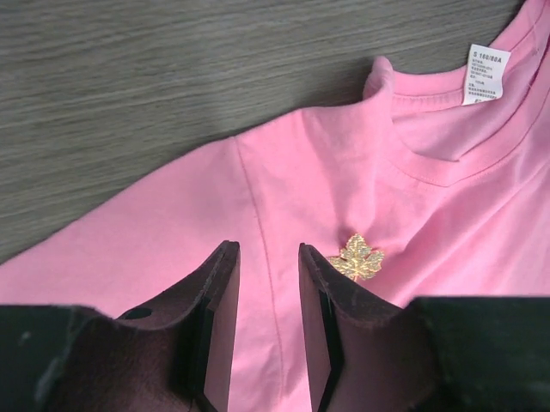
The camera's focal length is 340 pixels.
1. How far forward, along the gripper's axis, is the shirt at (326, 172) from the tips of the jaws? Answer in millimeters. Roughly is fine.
75 mm
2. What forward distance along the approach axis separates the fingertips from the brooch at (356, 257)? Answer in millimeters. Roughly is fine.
42 mm
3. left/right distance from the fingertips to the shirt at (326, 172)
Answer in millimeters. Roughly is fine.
37 mm right
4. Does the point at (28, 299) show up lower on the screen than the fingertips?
yes
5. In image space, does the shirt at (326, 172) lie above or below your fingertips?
above
